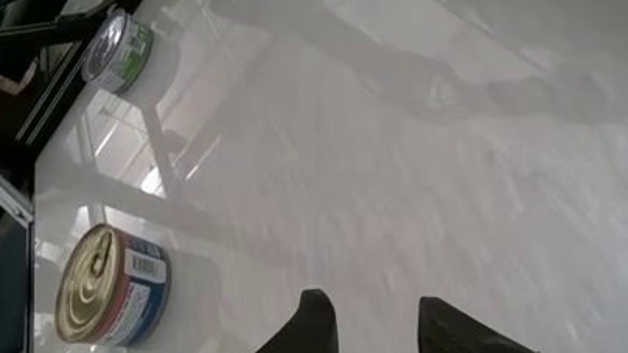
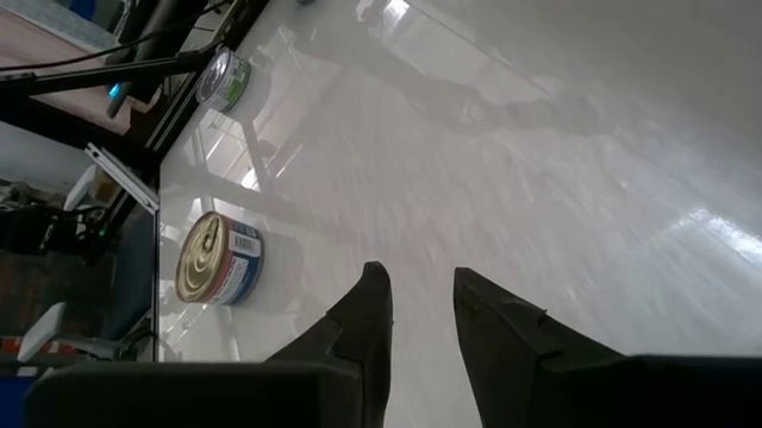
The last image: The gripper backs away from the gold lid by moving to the right.
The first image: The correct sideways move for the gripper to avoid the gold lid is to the right.
